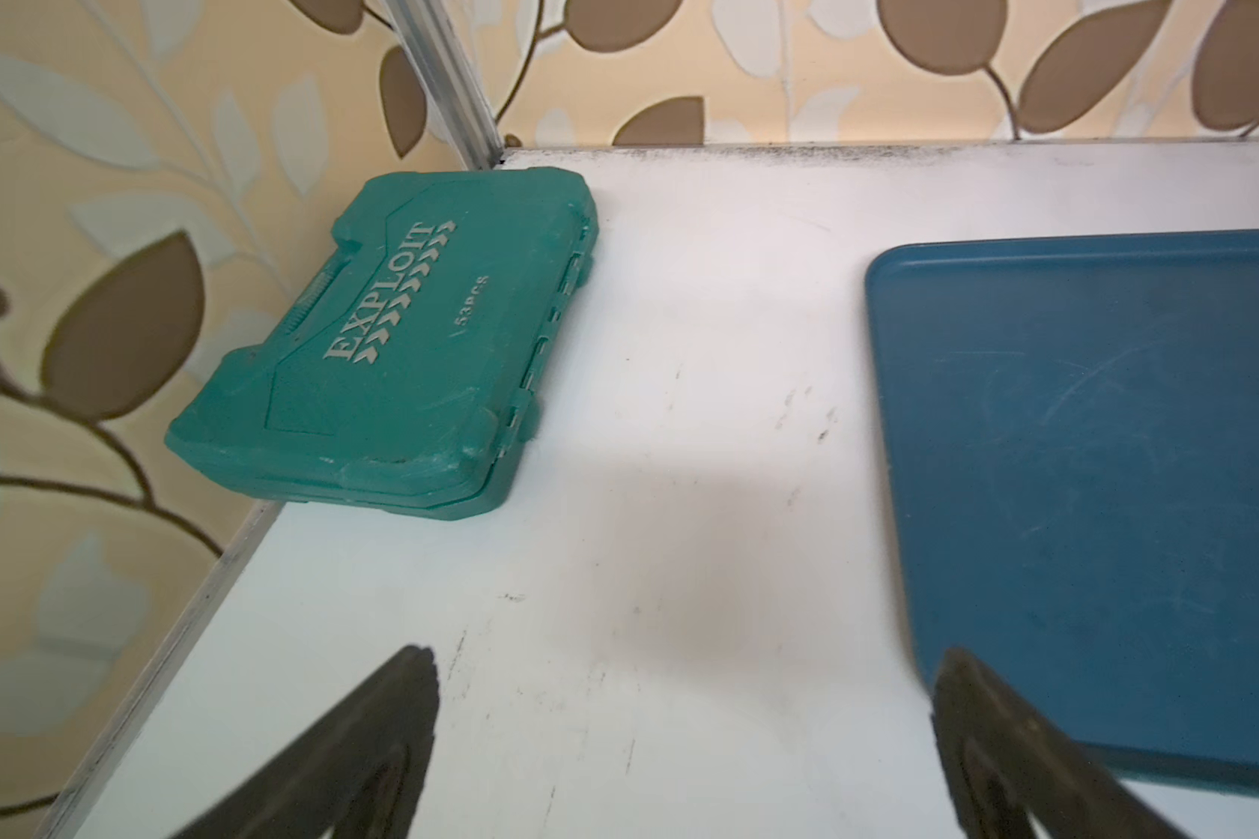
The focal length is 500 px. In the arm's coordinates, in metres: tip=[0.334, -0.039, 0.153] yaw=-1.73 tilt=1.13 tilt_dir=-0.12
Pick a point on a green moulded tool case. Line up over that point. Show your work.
Green moulded tool case: pixel (380, 406)
Spot straight below the gripper: (717, 743)
Error right in the picture ~ -0.169 m
Error up in the picture ~ 0.137 m
Picture right, in the arm's axes = (cos(yaw), sin(yaw)) = (cos(-1.73), sin(-1.73)) = (-0.159, -0.987)
Picture up, in the arm's axes = (-sin(yaw), cos(yaw)) = (0.987, -0.159)
Move = error right * picture right + error up * picture up = -0.169 * (-0.159, -0.987) + 0.137 * (0.987, -0.159) = (0.162, 0.145) m
Goal = tip + move = (0.334, -0.039) + (0.162, 0.145) = (0.496, 0.106) m
Length of the move = sqrt(0.162**2 + 0.145**2) = 0.217 m
Lined up already (within 0.02 m)? 0.217 >= 0.02, so no
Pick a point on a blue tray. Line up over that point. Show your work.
Blue tray: pixel (1144, 400)
Spot straight below the gripper: (717, 743)
Error right in the picture ~ 0.228 m
Error up in the picture ~ 0.135 m
Picture right, in the arm's axes = (cos(yaw), sin(yaw)) = (cos(-1.73), sin(-1.73)) = (-0.159, -0.987)
Picture up, in the arm's axes = (-sin(yaw), cos(yaw)) = (0.987, -0.159)
Move = error right * picture right + error up * picture up = 0.228 * (-0.159, -0.987) + 0.135 * (0.987, -0.159) = (0.097, -0.247) m
Goal = tip + move = (0.334, -0.039) + (0.097, -0.247) = (0.431, -0.286) m
Length of the move = sqrt(0.097**2 + (-0.247)**2) = 0.265 m
Lined up already (within 0.02 m)? 0.265 >= 0.02, so no
